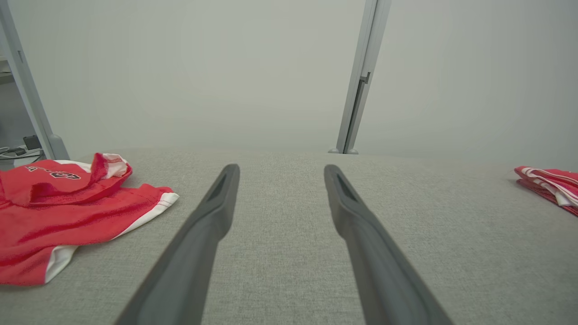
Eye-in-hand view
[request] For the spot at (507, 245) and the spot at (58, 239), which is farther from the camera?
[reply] The spot at (507, 245).
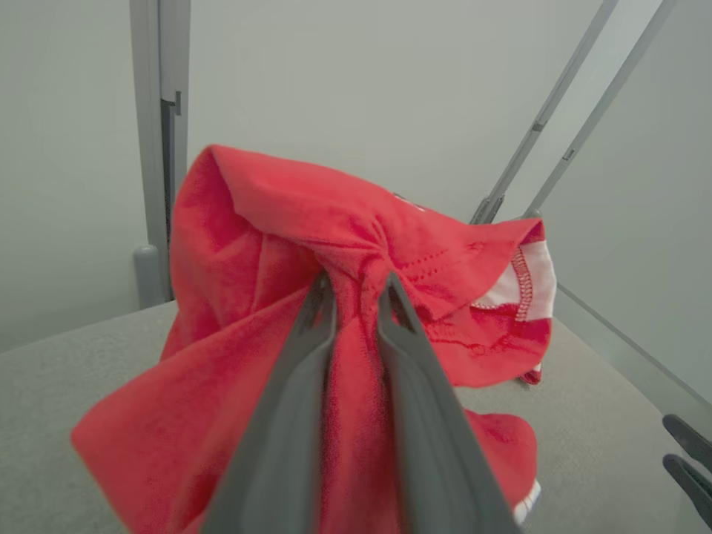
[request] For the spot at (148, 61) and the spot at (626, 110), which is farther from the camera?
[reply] The spot at (626, 110).
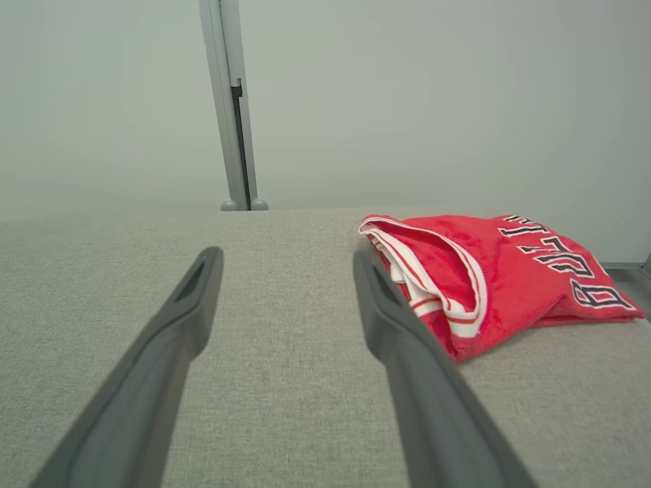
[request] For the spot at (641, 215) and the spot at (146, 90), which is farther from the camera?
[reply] The spot at (641, 215).
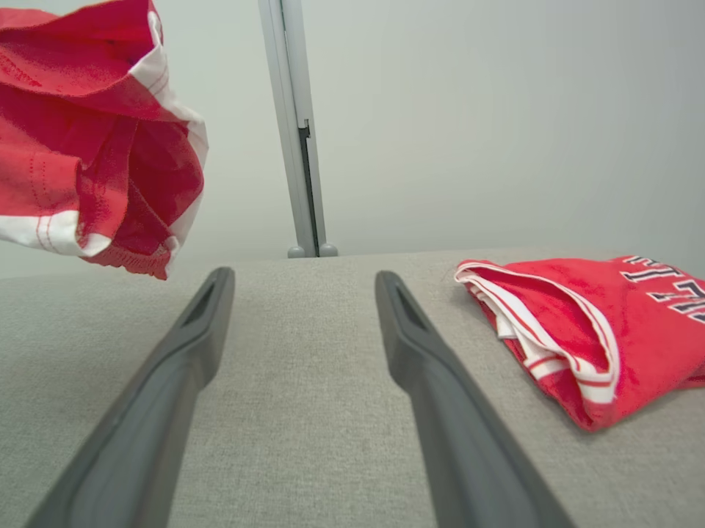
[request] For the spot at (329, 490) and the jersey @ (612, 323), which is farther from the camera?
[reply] The jersey @ (612, 323).
